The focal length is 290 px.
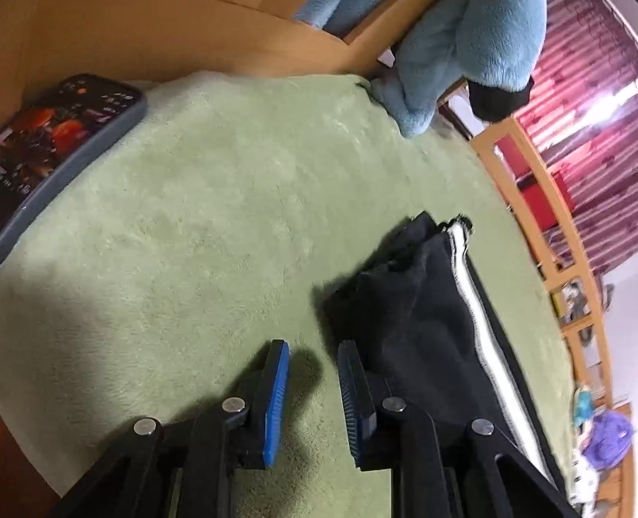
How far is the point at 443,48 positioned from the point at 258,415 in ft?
1.645

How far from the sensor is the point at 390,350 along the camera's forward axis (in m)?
0.135

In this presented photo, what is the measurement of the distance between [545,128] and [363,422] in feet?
8.358

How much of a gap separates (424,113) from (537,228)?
83.1 centimetres

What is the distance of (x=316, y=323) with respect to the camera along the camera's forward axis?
0.458 feet

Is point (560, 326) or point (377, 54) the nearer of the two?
point (377, 54)

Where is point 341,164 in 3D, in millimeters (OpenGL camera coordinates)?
(19, 79, -238)

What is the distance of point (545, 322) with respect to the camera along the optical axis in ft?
2.460

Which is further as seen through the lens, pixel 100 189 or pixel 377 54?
pixel 377 54

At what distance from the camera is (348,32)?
0.315 meters

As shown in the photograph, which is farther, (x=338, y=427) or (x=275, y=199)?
(x=275, y=199)

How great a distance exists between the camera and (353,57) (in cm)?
36.0

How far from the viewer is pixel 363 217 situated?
0.223 m

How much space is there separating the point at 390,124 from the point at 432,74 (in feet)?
0.403

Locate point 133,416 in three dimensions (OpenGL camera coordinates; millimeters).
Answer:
(-59, -49, -69)

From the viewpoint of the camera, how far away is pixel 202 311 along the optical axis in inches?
4.08

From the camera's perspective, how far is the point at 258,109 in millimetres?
184

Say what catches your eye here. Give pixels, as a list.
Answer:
- pants (419, 324)
